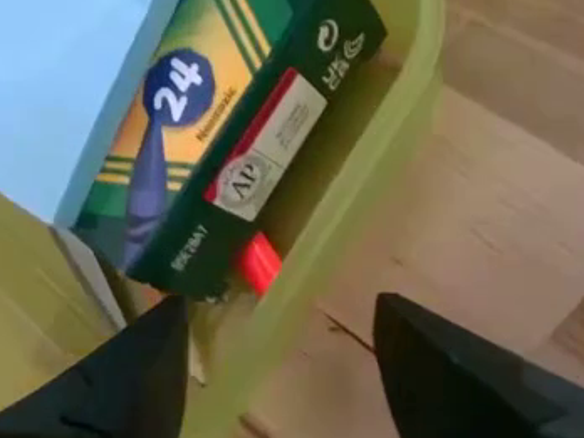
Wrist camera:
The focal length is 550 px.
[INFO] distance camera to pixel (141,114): 106 millimeters
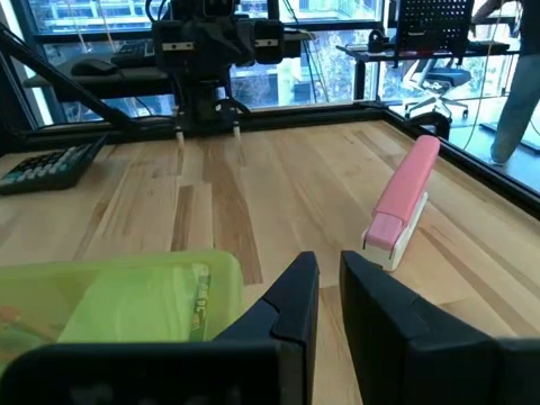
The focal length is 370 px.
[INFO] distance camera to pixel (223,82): 689 millimeters
